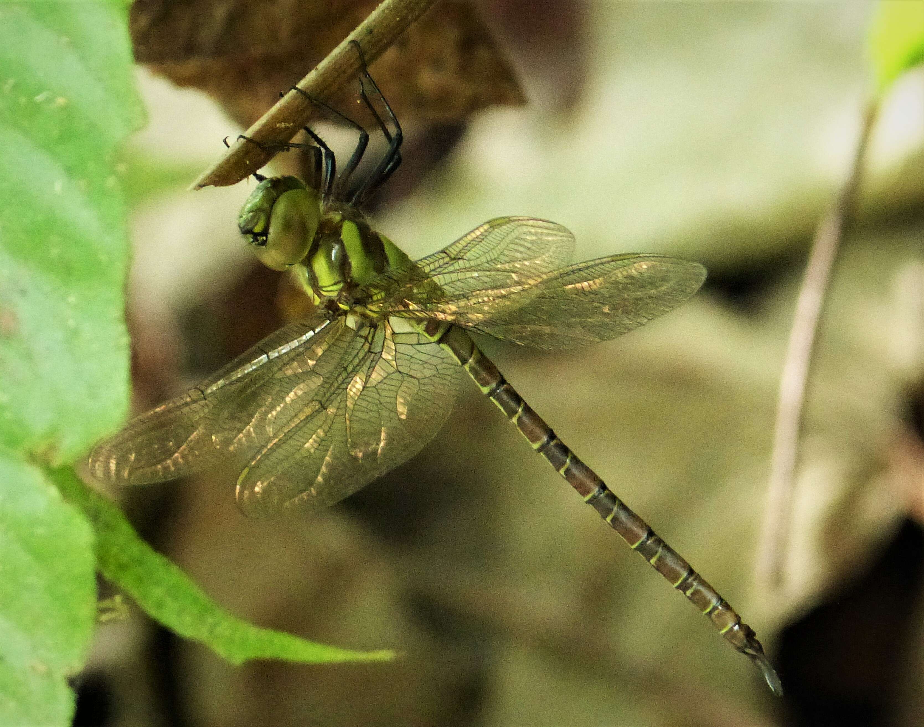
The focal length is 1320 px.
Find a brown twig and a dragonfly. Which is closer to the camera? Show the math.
Brown twig: pixel (801, 372), depth ≈ 15.5 cm
Dragonfly: pixel (404, 352), depth ≈ 13.4 cm
Compare the depths: 13.4 < 15.5
Closer: dragonfly
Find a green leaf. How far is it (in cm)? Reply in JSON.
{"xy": [185, 593], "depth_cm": 11.2}
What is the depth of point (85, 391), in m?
0.093
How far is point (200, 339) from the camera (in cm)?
17.5
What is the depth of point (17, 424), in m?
0.094
